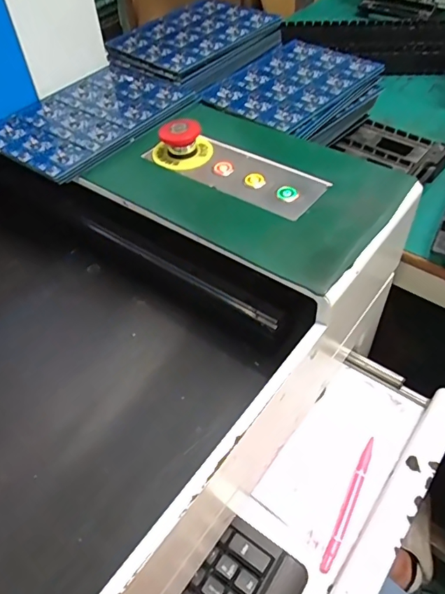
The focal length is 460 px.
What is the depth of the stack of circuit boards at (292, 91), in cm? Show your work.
Opposite edges: (204, 92), (344, 131)
Actual size across the view ≈ 17.6 cm
Size in the image = √((344 - 204)² + (131 - 92)²) = 145 px
Distance from the camera = focal length · actual size / size in the image = 460 · 17.6 / 145 = 55.8 cm
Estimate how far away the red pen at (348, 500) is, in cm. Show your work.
Opposite edges: (373, 437), (323, 573)
Actual size across the view ≈ 13.1 cm
Size in the image = √((373 - 323)² + (573 - 437)²) = 145 px
Distance from the camera = focal length · actual size / size in the image = 460 · 13.1 / 145 = 41.6 cm
